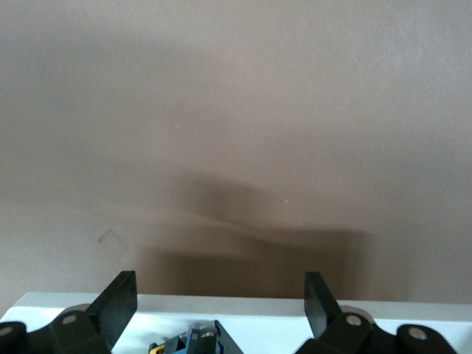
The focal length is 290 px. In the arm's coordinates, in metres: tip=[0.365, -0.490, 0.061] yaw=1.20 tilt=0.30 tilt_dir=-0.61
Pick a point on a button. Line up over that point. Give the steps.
Button: pixel (195, 341)
Where the gripper would land: (231, 224)
Error right in the picture ≈ -0.015 m
Error up in the picture ≈ -0.030 m
Picture right, in the arm's axes = (cos(yaw), sin(yaw)) = (cos(1.20), sin(1.20)) = (0.362, 0.932)
Picture up, in the arm's axes = (-sin(yaw), cos(yaw)) = (-0.932, 0.362)
Move = error right × picture right + error up × picture up = -0.015 × (0.362, 0.932) + (-0.030) × (-0.932, 0.362) = (0.023, -0.025) m
Goal = tip + move = (0.365, -0.490) + (0.023, -0.025) = (0.388, -0.515) m
Length of the move = √(0.023² + (-0.025)²) = 0.034 m
Lined up already (within 0.02 m)? 0.034 ≥ 0.02, so no
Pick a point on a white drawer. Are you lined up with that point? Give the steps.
White drawer: pixel (236, 304)
Where the gripper would land: (231, 224)
Error right in the picture ≈ 0.008 m
Error up in the picture ≈ -0.016 m
Picture right, in the arm's axes = (cos(yaw), sin(yaw)) = (cos(1.20), sin(1.20)) = (0.362, 0.932)
Picture up, in the arm's axes = (-sin(yaw), cos(yaw)) = (-0.932, 0.362)
Move = error right × picture right + error up × picture up = 0.008 × (0.362, 0.932) + (-0.016) × (-0.932, 0.362) = (0.018, 0.002) m
Goal = tip + move = (0.365, -0.490) + (0.018, 0.002) = (0.383, -0.488) m
Length of the move = √(0.018² + 0.002²) = 0.018 m
Lined up (within 0.02 m)? 0.018 < 0.02, so yes
